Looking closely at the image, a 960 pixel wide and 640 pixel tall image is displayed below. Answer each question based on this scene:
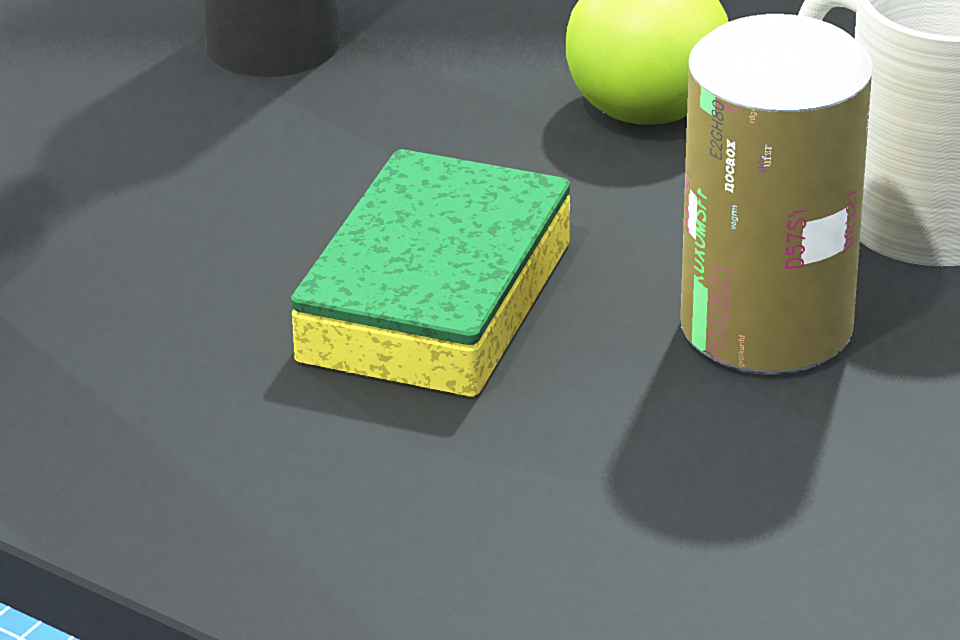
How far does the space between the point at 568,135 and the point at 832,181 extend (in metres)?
0.213

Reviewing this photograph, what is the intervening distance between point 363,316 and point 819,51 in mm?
194

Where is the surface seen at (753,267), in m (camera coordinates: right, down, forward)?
(0.100, -0.019, 1.102)

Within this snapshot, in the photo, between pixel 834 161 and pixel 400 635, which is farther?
pixel 834 161

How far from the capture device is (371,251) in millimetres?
1150

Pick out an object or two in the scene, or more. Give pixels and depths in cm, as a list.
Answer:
- sponge (432, 272): 113.7 cm

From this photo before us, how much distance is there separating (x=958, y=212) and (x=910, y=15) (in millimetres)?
86

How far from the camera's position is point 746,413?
1113 mm

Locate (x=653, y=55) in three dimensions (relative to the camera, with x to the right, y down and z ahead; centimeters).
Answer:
(7.1, -10.9, 124.1)

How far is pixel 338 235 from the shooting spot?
3.803ft

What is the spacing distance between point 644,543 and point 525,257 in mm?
146

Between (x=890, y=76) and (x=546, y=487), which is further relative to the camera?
(x=890, y=76)

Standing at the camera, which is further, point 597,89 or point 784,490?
point 597,89

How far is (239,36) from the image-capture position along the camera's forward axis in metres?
1.312

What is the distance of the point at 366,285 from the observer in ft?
3.710

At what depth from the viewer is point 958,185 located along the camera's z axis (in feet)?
3.841

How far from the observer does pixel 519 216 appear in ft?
3.835

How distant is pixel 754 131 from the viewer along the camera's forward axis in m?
1.070
